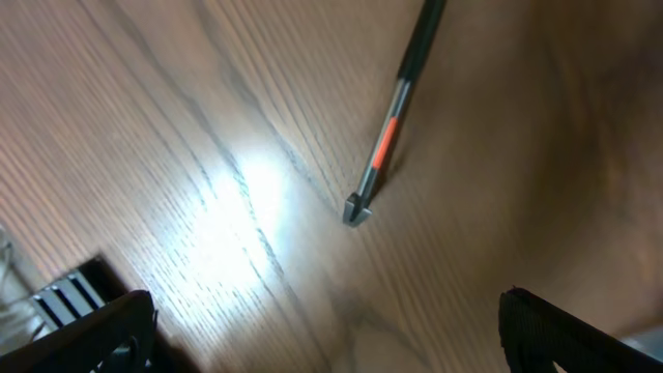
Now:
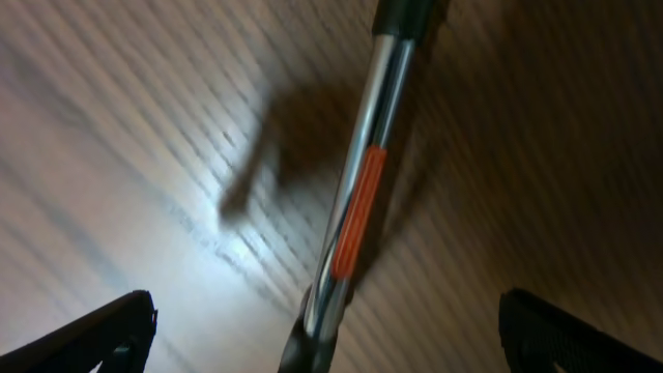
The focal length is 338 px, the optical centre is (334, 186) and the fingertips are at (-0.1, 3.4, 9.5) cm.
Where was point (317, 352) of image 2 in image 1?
[361, 203]
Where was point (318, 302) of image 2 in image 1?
[364, 181]
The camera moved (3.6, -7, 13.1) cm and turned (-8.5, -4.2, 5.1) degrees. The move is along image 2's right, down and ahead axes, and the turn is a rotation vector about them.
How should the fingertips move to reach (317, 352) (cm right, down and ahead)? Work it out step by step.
Same point in image 1: (361, 203)
Lens distortion: small
With the camera's turn undone = (361, 203) rotated by (8.5, 4.2, -5.1) degrees = (385, 149)
Disparity in y = 149 − 352 = -203 px
Pixels from centre = 149 − 186 = -37 px
Depth = (focal length × move down − pixels from centre × move ahead) / disparity = (338 × (-7) − (-37) × 13.1) / (-203) = (-2366 − (-484.7)) / (-203) = -1881.3 / (-203) = 9.3 cm
Right of the camera = (x − centre x) × depth / focal length = (317 − 334) × 9.3 / 338 = -0.5 cm
Down from the camera = (y − centre y) × depth / focal length = (352 − 186) × 9.3 / 338 = 4.6 cm
From the fingertips = (right, down, depth) − fingertips = (-0.5, 4.6, 9.3) − (-0.1, 3.4, 9.5) = (-0.4, 1.2, -0.2) cm
If I closed now, would that point be between the fingertips? yes
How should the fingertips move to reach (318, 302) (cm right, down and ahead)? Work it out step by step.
Same point in image 1: (364, 181)
Lens distortion: small
With the camera's turn undone = (364, 181) rotated by (8.5, 4.2, -5.1) degrees = (387, 126)
Disparity in y = 126 − 302 = -176 px
Pixels from centre = 126 − 186 = -60 px
Depth = (focal length × move down − pixels from centre × move ahead) / disparity = (338 × (-7) − (-60) × 13.1) / (-176) = (-2366 − (-786)) / (-176) = -1580 / (-176) = 9.0 cm
Right of the camera = (x − centre x) × depth / focal length = (318 − 334) × 9.0 / 338 = -0.4 cm
Down from the camera = (y − centre y) × depth / focal length = (302 − 186) × 9.0 / 338 = 3.1 cm
From the fingertips = (right, down, depth) − fingertips = (-0.4, 3.1, 9.0) − (-0.1, 3.4, 9.5) = (-0.3, -0.3, -0.5) cm
If I closed now, would that point be between the fingertips? yes
